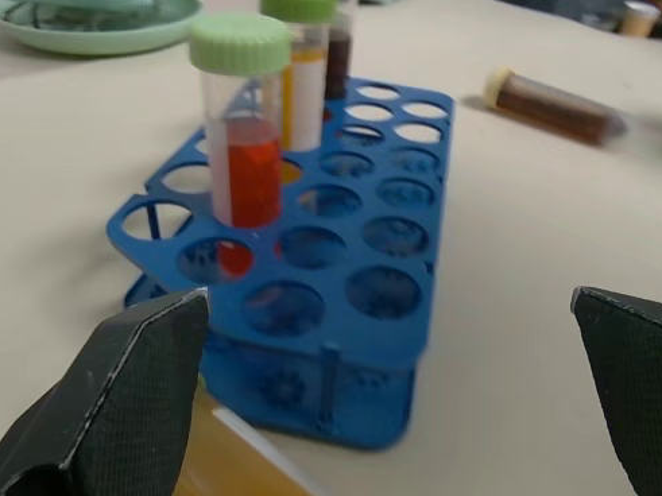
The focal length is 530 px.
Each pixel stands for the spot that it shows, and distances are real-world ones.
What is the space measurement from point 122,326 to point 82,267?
0.626 ft

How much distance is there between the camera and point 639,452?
0.08m

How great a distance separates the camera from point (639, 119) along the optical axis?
1.533 feet

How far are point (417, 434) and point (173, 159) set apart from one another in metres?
0.17

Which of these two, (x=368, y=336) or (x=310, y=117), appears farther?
(x=310, y=117)

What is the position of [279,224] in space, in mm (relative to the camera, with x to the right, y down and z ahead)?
(-20, -9, 214)

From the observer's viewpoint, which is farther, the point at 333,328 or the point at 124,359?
the point at 333,328

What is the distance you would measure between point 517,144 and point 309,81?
219 millimetres

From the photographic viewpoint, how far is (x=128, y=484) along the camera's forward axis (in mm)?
66

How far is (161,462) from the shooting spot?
0.08 meters

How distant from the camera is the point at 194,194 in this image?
22.9cm

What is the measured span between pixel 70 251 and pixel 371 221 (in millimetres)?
144

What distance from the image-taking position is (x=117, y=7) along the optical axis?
49.0 centimetres

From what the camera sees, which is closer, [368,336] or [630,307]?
[630,307]

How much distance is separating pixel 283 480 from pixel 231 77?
12.8 centimetres

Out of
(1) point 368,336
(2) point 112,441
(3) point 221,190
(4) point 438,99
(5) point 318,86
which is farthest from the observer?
(4) point 438,99

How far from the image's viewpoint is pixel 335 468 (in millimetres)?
176

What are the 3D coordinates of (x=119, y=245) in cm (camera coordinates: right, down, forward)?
(-7.9, -0.1, 20.1)

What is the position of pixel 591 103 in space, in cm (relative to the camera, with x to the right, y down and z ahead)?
(20.7, -11.6, 42.0)

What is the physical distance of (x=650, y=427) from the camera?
0.248 ft

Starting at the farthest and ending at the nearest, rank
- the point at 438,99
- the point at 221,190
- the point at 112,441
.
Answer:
the point at 438,99
the point at 221,190
the point at 112,441

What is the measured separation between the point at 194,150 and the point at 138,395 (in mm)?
223

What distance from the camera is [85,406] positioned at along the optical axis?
6.2cm
